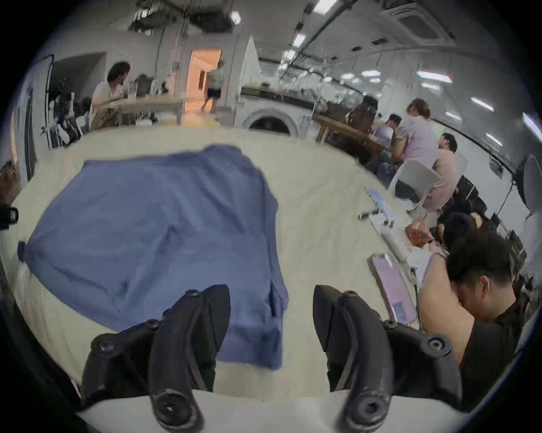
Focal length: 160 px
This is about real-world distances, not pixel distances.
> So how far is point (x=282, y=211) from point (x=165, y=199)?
Around 24.3 cm.
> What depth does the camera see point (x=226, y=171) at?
Around 37.1 cm.
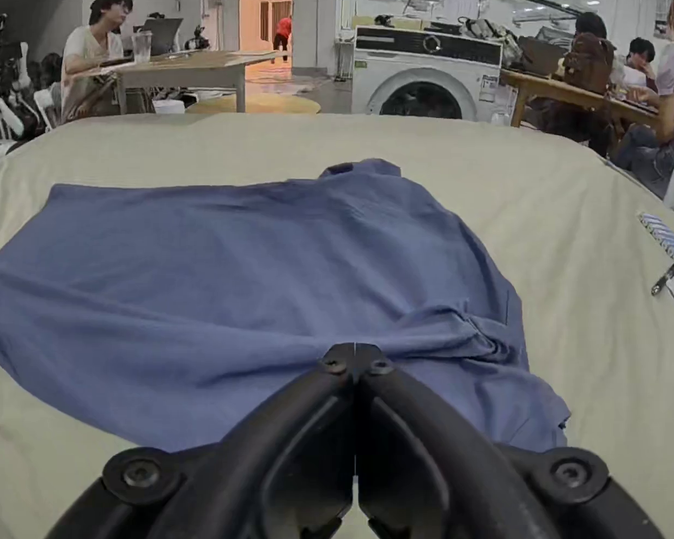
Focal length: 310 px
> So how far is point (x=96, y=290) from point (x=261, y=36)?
Around 689.1 cm.
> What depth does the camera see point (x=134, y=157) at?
Around 54.9 cm.
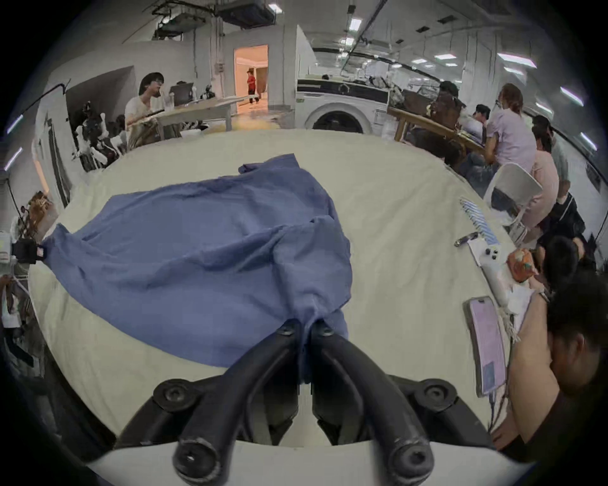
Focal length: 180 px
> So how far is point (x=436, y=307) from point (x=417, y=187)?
Around 35.0 cm.
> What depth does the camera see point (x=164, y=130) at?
Around 107.9 cm.
